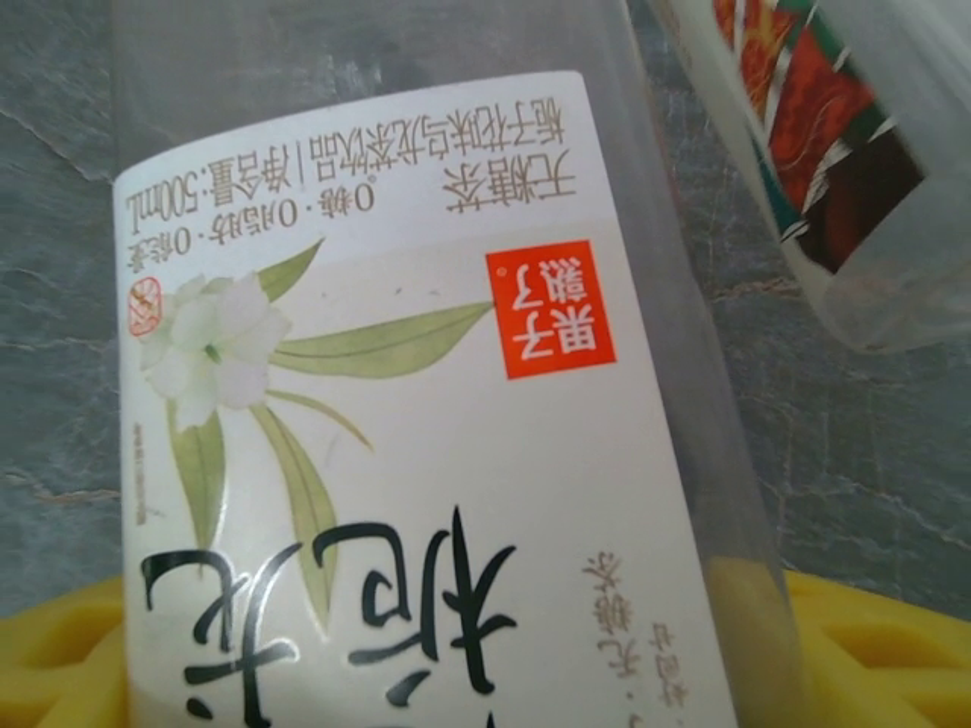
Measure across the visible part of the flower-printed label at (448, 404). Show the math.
Physical size ≈ 5.4 cm
Edges: (122, 414), (659, 399)
Apparent size = √((659 - 122)² + (414 - 399)²) = 537 px
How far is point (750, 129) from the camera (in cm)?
9.5
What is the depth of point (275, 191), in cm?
6.1
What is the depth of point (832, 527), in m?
0.117
